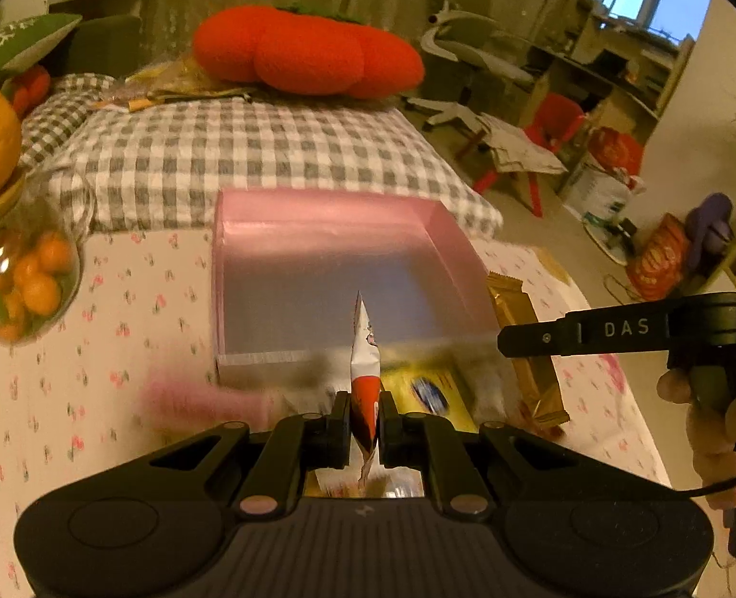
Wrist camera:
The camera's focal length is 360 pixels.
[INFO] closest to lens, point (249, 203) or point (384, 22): point (249, 203)
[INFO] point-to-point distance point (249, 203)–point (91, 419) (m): 0.25
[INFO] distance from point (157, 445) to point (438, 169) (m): 0.43
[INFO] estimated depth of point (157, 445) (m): 0.20
